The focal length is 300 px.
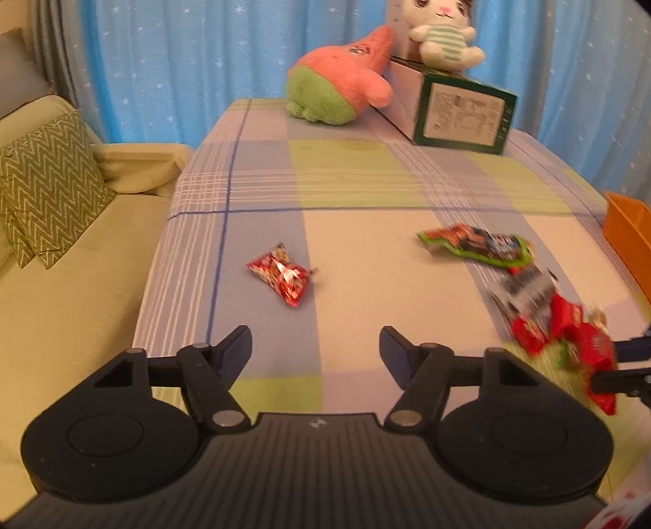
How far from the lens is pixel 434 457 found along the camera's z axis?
0.047 meters

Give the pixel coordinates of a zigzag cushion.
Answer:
[44, 183]

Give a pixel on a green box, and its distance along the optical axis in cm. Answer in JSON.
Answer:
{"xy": [459, 108], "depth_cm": 40.8}

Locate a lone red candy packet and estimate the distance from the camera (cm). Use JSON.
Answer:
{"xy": [284, 279], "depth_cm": 22.2}

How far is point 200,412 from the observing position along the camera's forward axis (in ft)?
0.202

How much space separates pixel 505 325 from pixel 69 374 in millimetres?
733

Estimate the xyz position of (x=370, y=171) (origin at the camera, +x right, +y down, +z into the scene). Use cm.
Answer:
(6.6, -10.7, 36.6)

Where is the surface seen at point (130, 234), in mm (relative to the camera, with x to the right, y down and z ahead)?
(-530, -64, 745)

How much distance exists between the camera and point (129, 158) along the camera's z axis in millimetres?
814

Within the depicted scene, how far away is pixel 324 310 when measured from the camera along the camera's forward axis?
218 millimetres

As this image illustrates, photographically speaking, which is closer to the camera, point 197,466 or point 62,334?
point 197,466

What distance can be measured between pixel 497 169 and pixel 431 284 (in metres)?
0.319

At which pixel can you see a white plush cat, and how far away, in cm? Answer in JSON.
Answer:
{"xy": [443, 36], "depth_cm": 35.3}

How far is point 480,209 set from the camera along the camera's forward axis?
331 millimetres

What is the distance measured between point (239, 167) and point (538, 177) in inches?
20.01

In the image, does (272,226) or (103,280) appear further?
(103,280)

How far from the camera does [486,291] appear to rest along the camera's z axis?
24.0 cm

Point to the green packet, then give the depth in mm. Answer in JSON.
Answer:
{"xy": [480, 243], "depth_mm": 253}

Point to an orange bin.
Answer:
(628, 240)

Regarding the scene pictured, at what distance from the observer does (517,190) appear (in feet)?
1.251

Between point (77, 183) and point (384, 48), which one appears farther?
point (77, 183)

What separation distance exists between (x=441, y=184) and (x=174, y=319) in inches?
13.27

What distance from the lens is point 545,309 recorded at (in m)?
0.220
